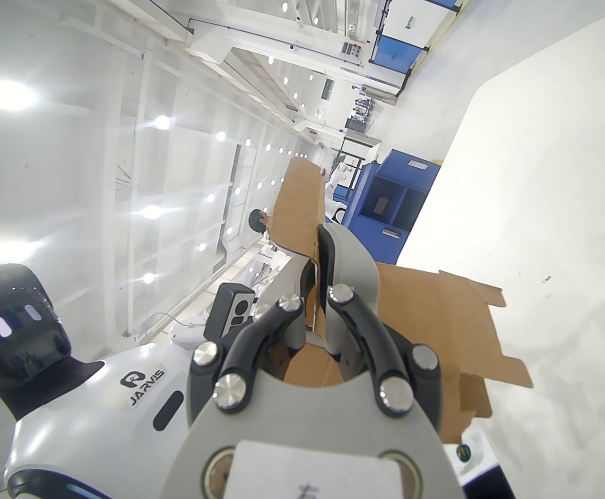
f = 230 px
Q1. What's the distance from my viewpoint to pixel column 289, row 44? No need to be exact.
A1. around 170 inches

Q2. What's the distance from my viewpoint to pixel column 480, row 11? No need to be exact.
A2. around 105 inches

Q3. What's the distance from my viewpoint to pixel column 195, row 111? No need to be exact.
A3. around 170 inches

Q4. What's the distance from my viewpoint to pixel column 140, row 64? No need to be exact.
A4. around 124 inches

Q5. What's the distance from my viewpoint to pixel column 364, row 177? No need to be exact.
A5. around 60 inches

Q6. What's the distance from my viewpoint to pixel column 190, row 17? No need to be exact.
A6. around 141 inches

